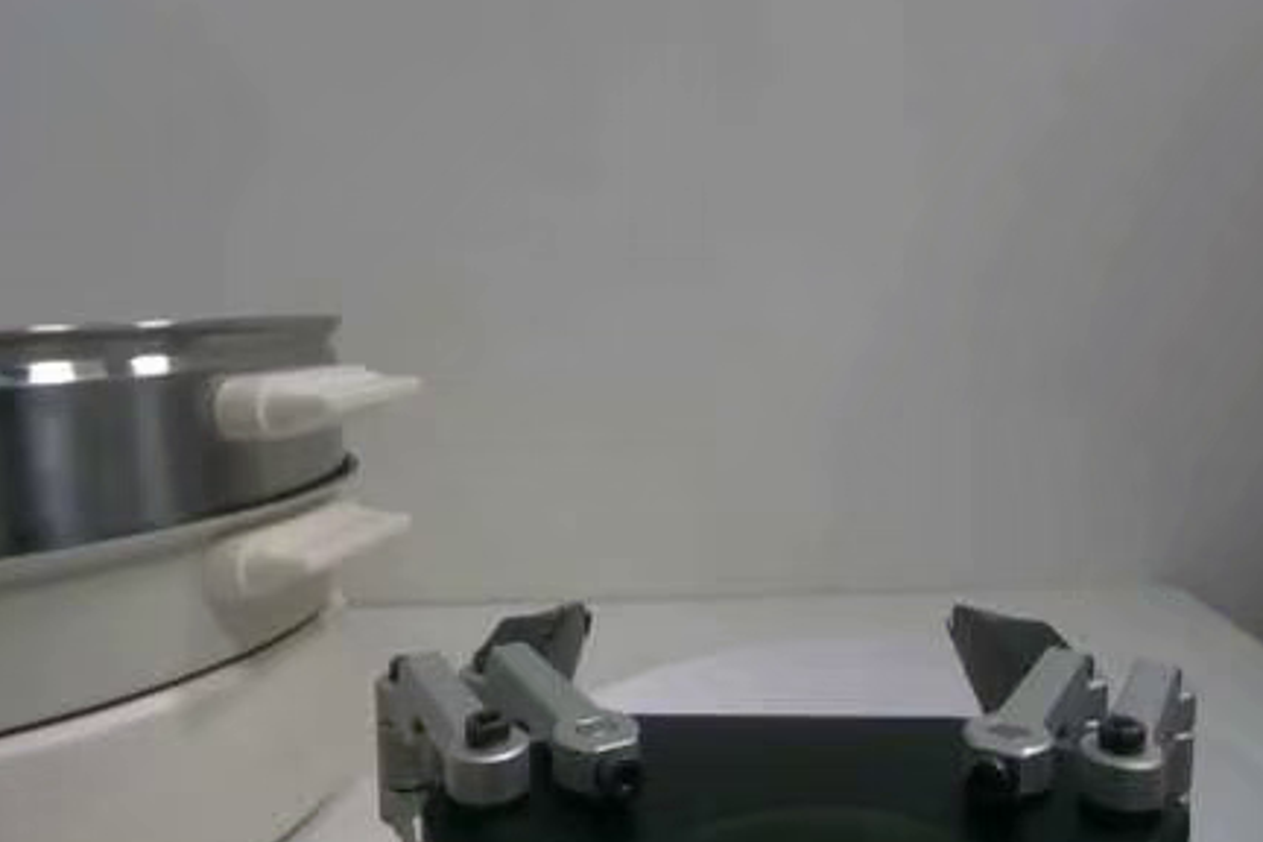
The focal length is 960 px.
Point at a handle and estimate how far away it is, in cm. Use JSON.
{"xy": [285, 404], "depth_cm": 34.8}
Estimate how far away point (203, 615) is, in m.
0.35
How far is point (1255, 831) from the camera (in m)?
0.34
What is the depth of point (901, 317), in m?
0.68
